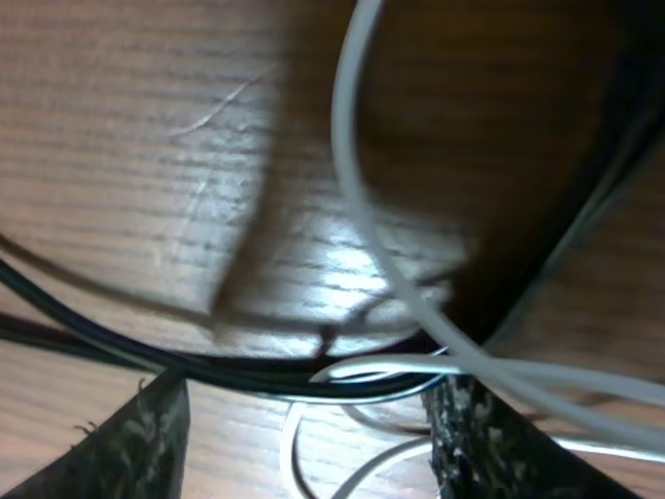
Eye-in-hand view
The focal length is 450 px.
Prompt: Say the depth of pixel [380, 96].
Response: 2.8 inches

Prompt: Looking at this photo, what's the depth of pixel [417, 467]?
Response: 4.5 inches

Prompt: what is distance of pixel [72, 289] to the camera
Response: 4.1 inches

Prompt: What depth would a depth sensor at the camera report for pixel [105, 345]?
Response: 4.3 inches

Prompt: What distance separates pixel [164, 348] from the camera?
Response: 4.2 inches

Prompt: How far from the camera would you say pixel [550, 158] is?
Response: 2.8 inches

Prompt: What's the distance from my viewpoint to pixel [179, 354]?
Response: 4.3 inches

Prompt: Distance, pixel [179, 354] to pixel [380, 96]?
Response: 3.0 inches

